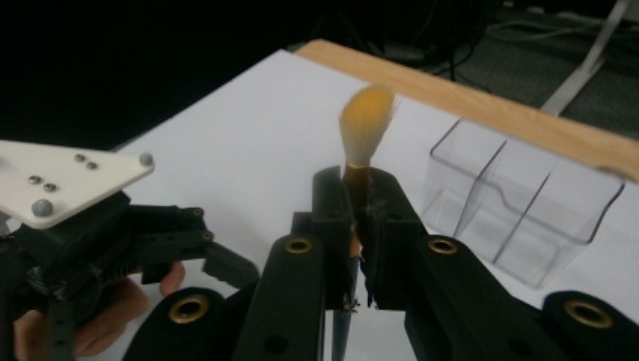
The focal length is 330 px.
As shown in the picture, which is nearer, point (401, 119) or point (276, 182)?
point (276, 182)

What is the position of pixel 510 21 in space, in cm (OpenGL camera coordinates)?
(105.9, 87.9, -179.9)

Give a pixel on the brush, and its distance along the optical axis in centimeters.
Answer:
(366, 142), 8.8 centimeters

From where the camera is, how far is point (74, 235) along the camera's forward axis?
166 mm

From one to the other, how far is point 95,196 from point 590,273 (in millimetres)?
391

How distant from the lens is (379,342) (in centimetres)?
28.1

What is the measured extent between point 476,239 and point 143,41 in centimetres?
102.9

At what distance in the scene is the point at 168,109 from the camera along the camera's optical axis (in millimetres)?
1104

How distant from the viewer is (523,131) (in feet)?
1.471

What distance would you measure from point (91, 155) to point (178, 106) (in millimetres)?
1069

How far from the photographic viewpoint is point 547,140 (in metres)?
0.432

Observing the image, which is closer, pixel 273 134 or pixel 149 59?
pixel 273 134

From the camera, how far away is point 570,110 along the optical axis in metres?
1.311

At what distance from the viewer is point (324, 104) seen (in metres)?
0.505

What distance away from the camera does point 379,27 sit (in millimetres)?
1491

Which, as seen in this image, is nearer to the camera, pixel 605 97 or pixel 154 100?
pixel 154 100

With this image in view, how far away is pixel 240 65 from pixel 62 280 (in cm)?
127.9

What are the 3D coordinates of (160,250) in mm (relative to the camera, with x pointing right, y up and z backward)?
(-99, -44, -205)
